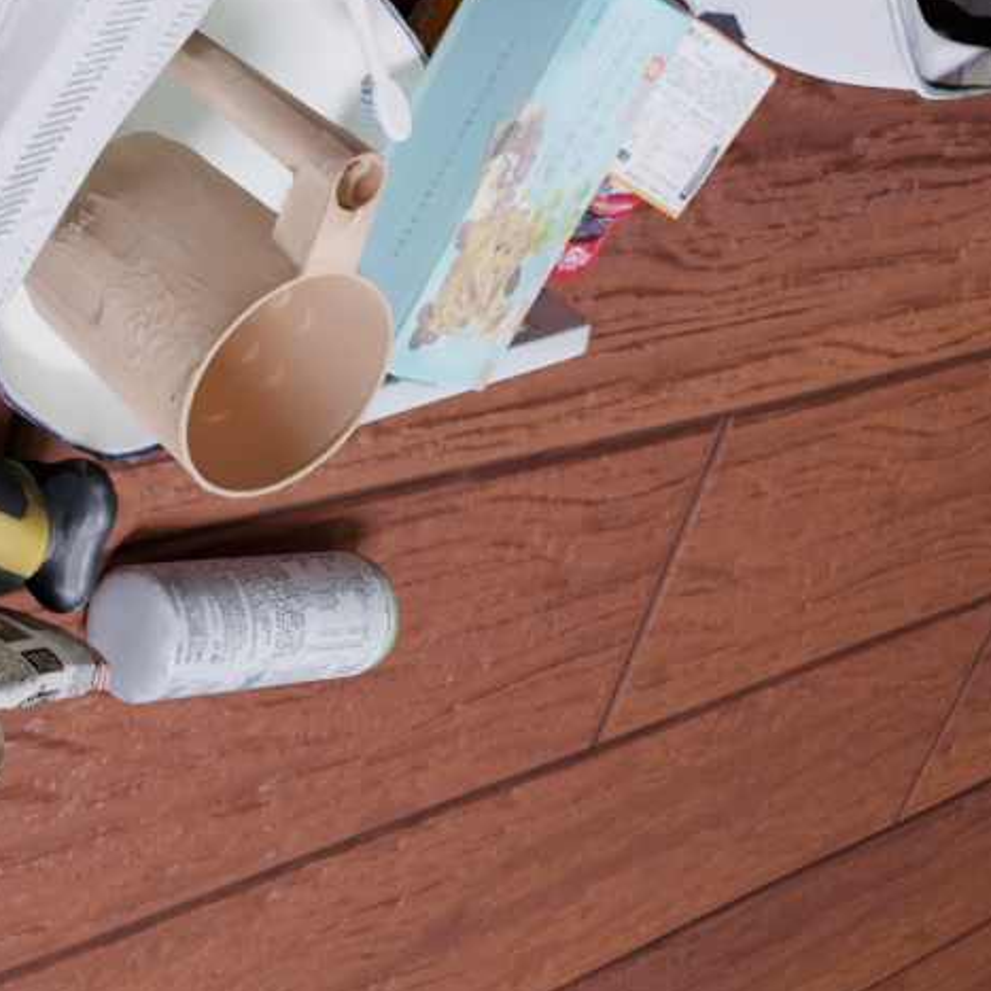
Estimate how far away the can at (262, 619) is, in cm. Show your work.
Edges: (86, 640), (396, 603)
True size ≈ 13.9 cm
Size in pixels = √((396 - 86)² + (640 - 603)²) = 312 px
Focal length ≈ 1950 px
Depth = focal length · true size / size in pixels = 1950 · 13.9 / 312 = 86.9 cm
